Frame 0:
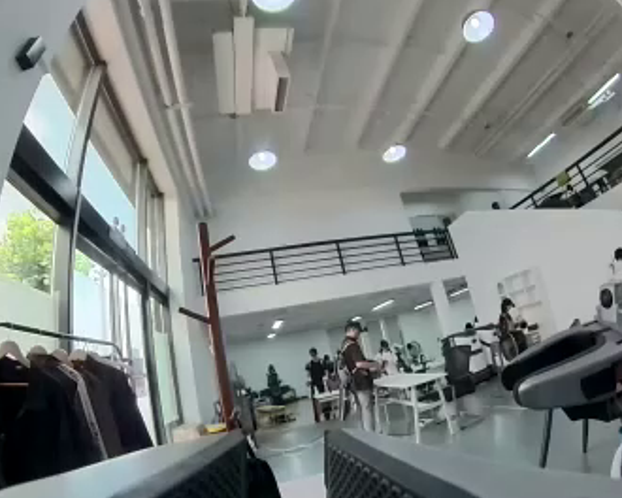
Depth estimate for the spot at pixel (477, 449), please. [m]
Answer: The depth is 2.12 m.
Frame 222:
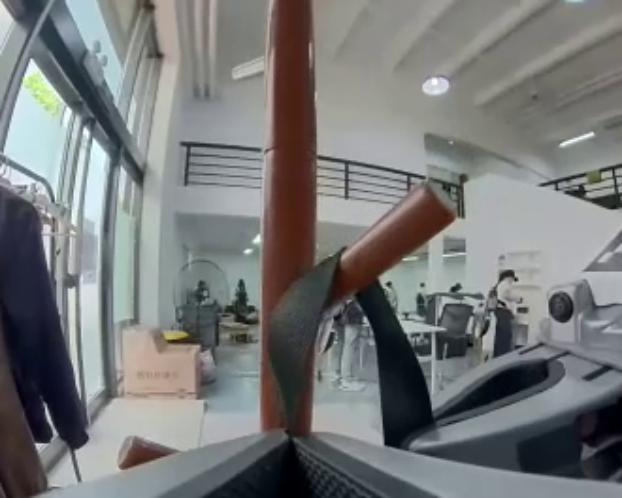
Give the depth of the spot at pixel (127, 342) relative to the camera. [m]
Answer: The camera is 2.27 m from the spot at pixel (127, 342).
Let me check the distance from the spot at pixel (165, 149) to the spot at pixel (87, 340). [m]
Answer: I'd say 2.75 m.
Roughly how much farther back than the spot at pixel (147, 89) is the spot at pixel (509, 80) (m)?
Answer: Roughly 1.69 m farther from the camera.
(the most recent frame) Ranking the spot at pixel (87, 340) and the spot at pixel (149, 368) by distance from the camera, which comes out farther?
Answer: That's the spot at pixel (149, 368).
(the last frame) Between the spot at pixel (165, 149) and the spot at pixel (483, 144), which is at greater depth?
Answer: The farther one is the spot at pixel (483, 144).
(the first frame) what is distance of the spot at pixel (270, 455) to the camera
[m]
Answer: 3.22 m from the camera.
